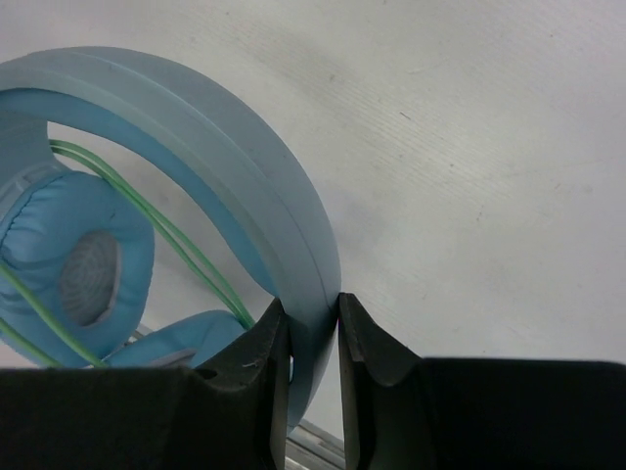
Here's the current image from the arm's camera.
Check which of pixel x=277, y=159 and pixel x=119, y=242 is farther from the camera.
pixel x=119, y=242
What's the camera's distance to pixel x=287, y=102? Give it in centimeters. Roughly is fine. Number only.
30
How far back from the lens is pixel x=118, y=173? Give it in centimeters. Roughly is fine. Number only.
32
What depth would a depth sensor at the camera report for pixel x=72, y=315? Give it in centimeters. Roughly is fine. Number only.
19
